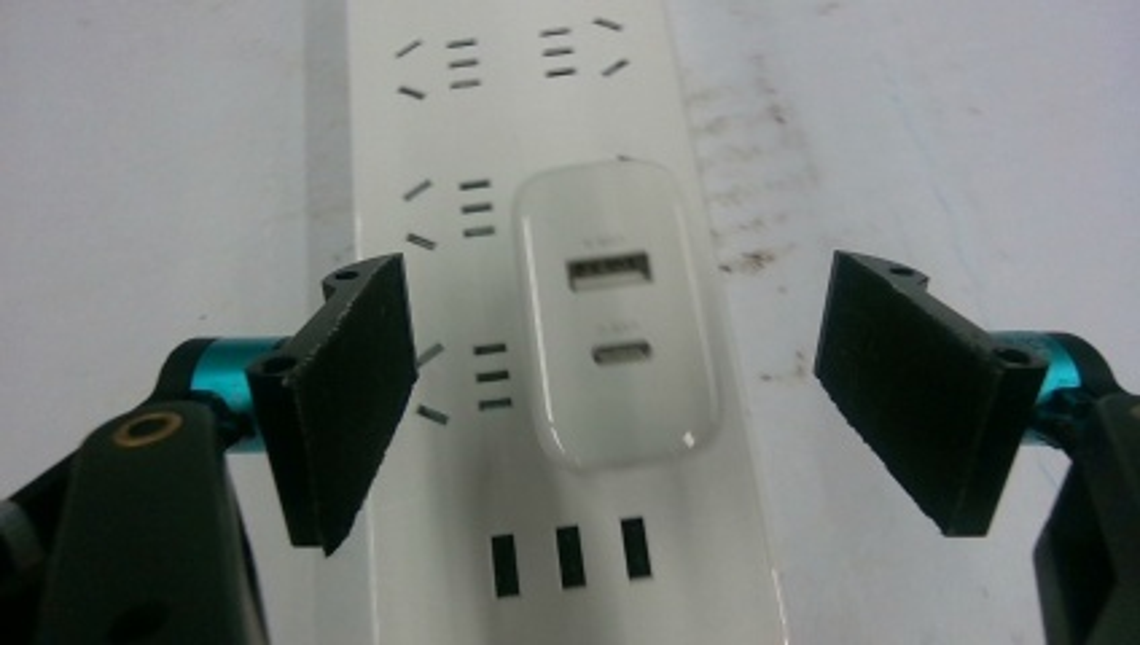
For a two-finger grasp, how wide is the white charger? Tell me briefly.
That'd be about 40 millimetres.
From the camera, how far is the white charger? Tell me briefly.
Looks like 136 millimetres.
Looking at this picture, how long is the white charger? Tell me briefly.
73 millimetres or so.
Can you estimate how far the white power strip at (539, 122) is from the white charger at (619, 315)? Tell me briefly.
Best guess: 55 millimetres.
